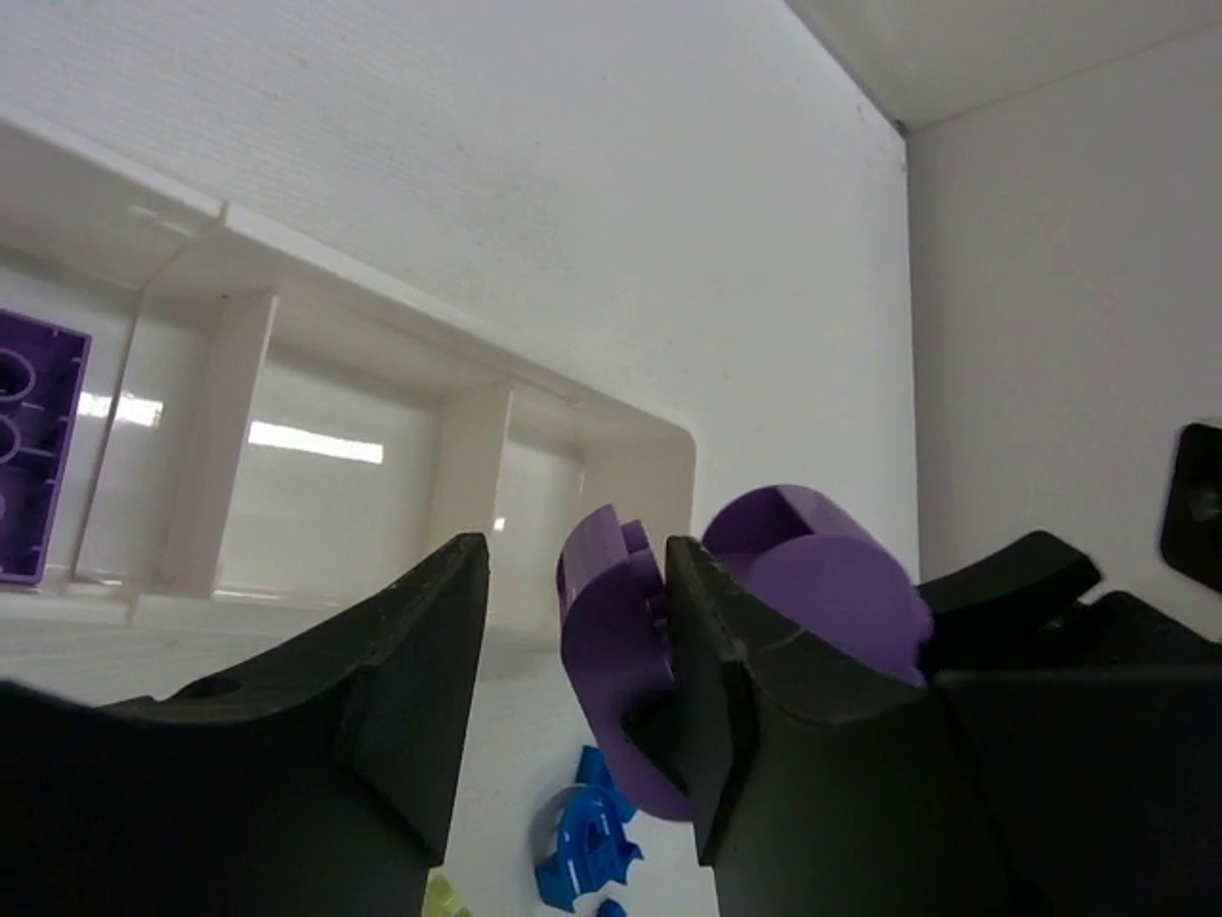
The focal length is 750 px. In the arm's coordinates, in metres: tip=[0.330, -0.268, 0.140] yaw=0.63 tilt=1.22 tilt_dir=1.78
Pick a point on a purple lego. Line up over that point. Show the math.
Purple lego: at (44, 354)
Going straight down, the gripper lands at: (586, 550)
Error right in the image ≈ -0.072 m
Error up in the image ≈ 0.049 m
Image right, in the arm's axes = (cos(yaw), sin(yaw)) = (cos(0.63), sin(0.63)) = (0.808, 0.589)
Image up, in the arm's axes = (-sin(yaw), cos(yaw)) = (-0.589, 0.808)
Move = error right * image right + error up * image up = -0.072 * (0.808, 0.589) + 0.049 * (-0.589, 0.808) = (-0.087, -0.003) m
Target = tip + move = (0.330, -0.268) + (-0.087, -0.003) = (0.243, -0.271) m
Distance to move = sqrt((-0.087)^2 + (-0.003)^2) = 0.087 m
Lined up before moving (within 0.02 m)? 0.087 >= 0.02, so no
